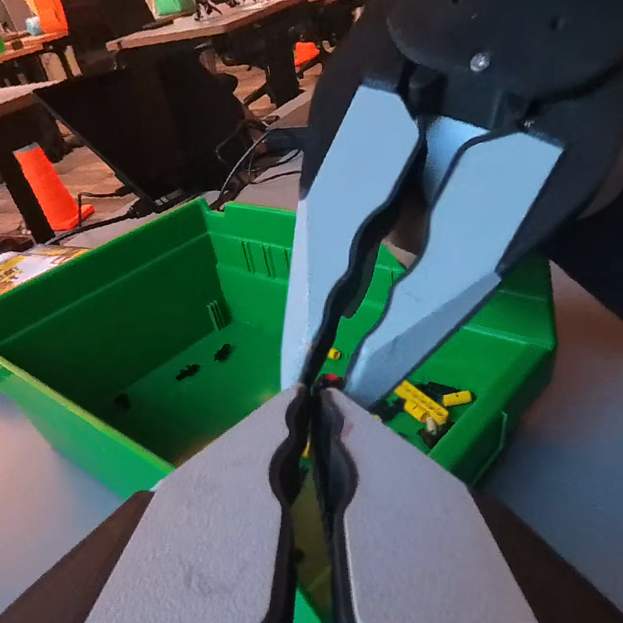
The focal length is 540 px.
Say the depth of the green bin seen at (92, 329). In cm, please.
Approximately 40.1 cm.

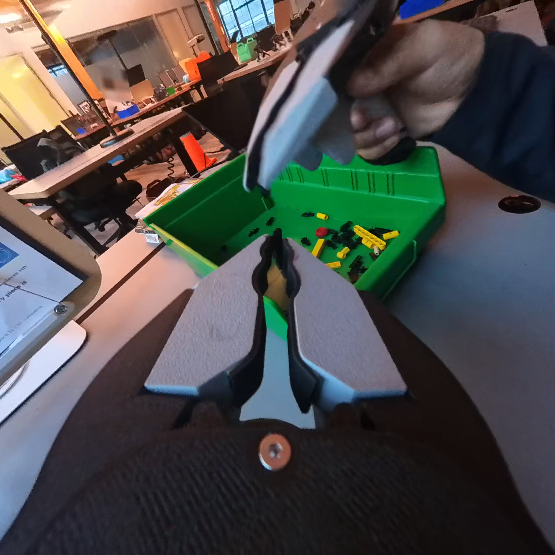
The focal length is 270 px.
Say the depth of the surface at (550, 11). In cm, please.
Approximately 227.9 cm.

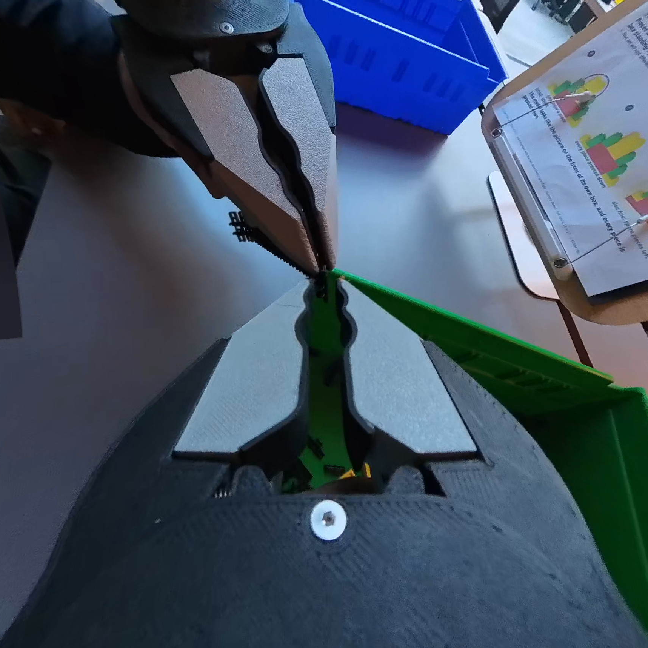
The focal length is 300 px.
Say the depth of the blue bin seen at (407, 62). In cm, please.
Approximately 36.4 cm.

